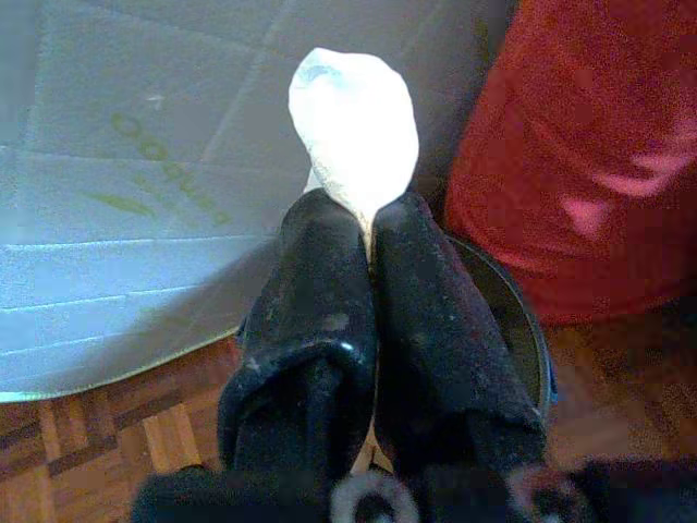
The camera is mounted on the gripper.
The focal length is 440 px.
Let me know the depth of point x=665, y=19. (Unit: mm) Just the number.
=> 166
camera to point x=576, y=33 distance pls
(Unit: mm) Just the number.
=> 198
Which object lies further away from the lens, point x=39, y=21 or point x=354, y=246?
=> point x=39, y=21
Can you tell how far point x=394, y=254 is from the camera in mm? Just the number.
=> 68
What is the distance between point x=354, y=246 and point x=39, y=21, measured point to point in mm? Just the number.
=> 194
